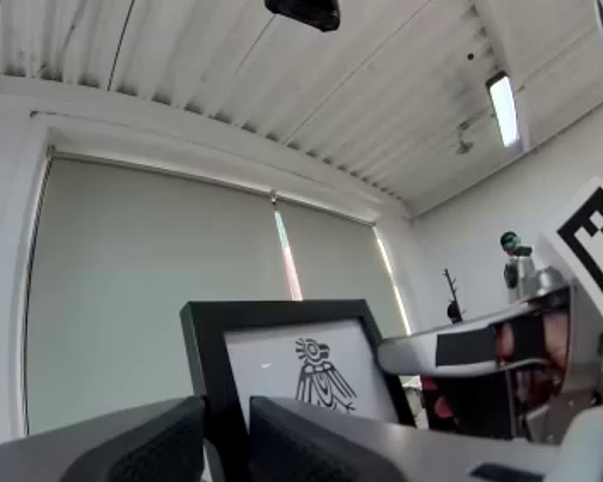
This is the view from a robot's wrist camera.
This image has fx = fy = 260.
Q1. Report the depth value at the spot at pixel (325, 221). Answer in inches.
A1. 112.5in

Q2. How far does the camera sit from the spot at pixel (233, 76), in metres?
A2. 1.652m

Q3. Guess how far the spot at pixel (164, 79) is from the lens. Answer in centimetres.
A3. 145.6cm

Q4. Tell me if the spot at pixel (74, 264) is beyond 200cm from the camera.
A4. no

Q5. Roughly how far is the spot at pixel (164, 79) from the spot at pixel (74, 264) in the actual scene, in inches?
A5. 53.2in

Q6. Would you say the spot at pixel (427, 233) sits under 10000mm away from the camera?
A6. yes

